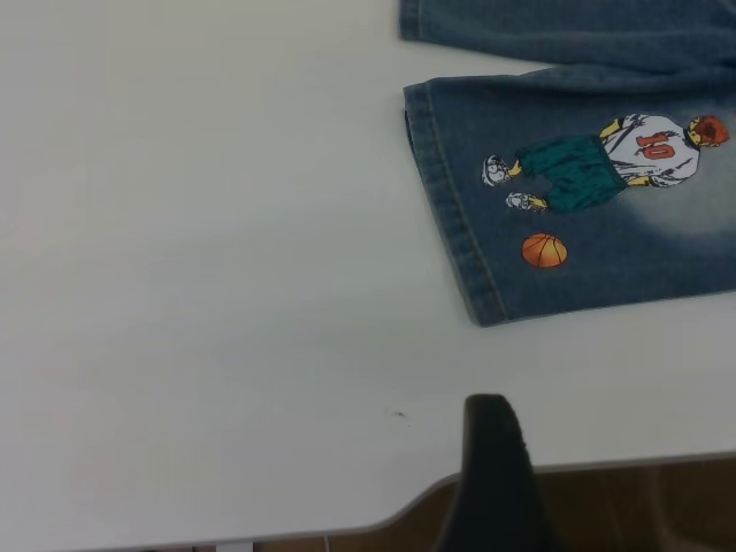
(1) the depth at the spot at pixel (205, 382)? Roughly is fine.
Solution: 15 inches
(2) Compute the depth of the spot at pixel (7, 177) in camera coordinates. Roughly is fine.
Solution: 19 inches
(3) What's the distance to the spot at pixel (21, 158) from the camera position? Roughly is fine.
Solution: 19 inches
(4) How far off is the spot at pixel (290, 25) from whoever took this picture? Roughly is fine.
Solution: 21 inches
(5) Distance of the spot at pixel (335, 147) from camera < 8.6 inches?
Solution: no
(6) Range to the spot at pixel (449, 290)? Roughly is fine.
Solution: 16 inches
